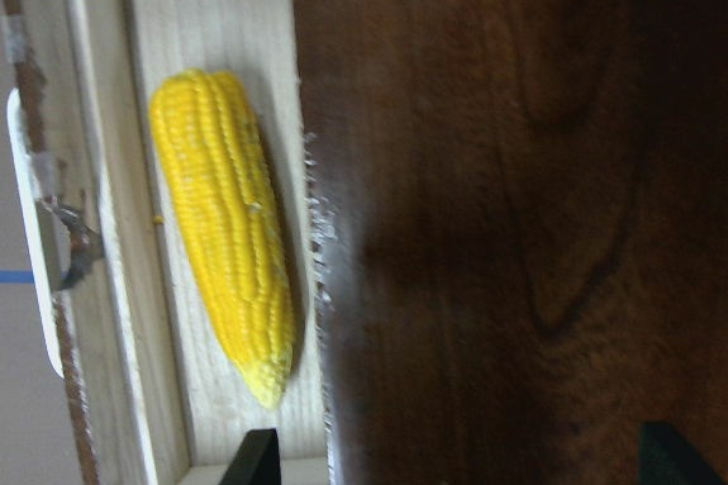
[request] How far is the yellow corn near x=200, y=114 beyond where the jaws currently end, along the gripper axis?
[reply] 12.8 cm
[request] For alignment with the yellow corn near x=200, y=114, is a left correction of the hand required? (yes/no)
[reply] yes
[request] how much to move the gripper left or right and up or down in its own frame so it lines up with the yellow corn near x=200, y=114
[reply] 11.2 cm to the left; 9.7 cm up
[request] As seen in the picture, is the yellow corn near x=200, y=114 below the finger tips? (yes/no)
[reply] no
